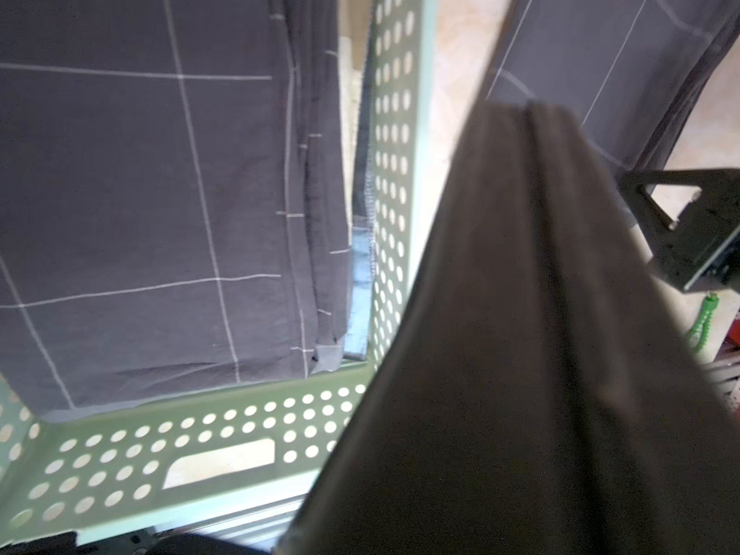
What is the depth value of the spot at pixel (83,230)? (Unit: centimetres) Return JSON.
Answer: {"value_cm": 16.3}
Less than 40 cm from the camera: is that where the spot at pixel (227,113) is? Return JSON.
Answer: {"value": true}
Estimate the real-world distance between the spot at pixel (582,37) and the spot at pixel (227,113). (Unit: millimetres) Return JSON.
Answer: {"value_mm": 230}
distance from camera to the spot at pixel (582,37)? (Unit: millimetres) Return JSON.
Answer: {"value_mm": 200}
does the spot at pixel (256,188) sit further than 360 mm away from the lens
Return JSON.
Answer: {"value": false}
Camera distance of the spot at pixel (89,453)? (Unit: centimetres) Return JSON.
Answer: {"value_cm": 18.8}
